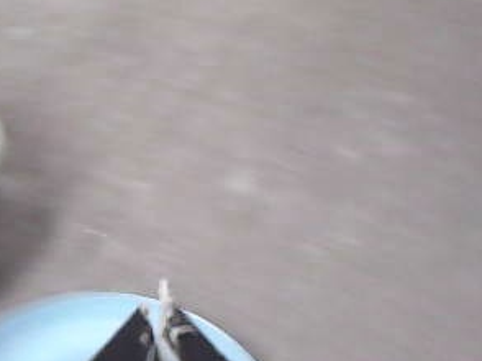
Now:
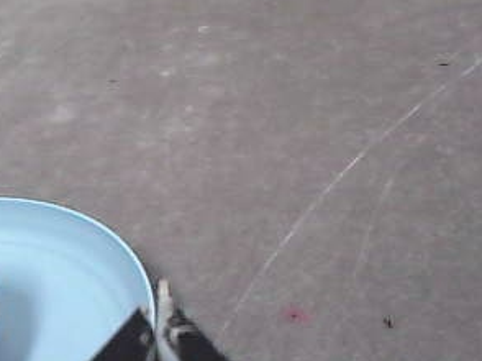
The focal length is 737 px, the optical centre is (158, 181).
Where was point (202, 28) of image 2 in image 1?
[394, 98]
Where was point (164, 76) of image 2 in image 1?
[345, 158]
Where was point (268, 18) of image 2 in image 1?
[463, 102]
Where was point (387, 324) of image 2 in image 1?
out of view
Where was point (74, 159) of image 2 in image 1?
[246, 249]
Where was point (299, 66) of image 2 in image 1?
[479, 187]
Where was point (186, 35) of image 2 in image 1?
[376, 102]
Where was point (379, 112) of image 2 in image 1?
out of view
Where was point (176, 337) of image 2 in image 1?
on the gripper
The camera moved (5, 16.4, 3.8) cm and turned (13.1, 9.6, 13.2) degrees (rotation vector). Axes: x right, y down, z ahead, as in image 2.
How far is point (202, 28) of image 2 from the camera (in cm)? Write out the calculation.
In image 1: (394, 98)
Lens distortion: small
Corrected for the turn = (394, 98) rotated by (-13.1, -9.6, -13.2) degrees = (258, 230)
Shift in y = 230 − 28 = 202 px
Pixels from centre = 230 − 181 = 49 px
Depth = (focal length × move down − pixels from centre × move ahead) / shift = (737 × 16.4 − 49 × 3.8) / 202 = (12086.8 − 186.2) / 202 = 11900.6 / 202 = 58.9 cm
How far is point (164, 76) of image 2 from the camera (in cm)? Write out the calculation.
In image 1: (345, 158)
Lens distortion: small
Corrected for the turn = (345, 158) rotated by (-13.1, -9.6, -13.2) degrees = (229, 298)
Shift in y = 298 − 76 = 222 px
Pixels from centre = 298 − 181 = 117 px
Depth = (focal length × move down − pixels from centre × move ahead) / shift = (737 × 16.4 − 117 × 3.8) / 222 = (12086.8 − 444.6) / 222 = 11642.2 / 222 = 52.4 cm
